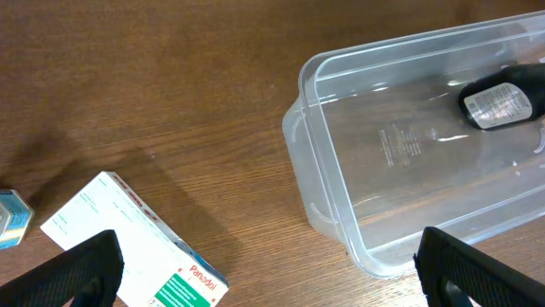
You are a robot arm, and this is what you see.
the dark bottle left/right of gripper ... Right.
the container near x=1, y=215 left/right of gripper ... Left.
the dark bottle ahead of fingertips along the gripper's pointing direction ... 6.8 inches.
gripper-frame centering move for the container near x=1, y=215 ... Left 6.4 inches, then down 2.0 inches.
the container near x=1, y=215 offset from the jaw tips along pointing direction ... 2.8 inches.
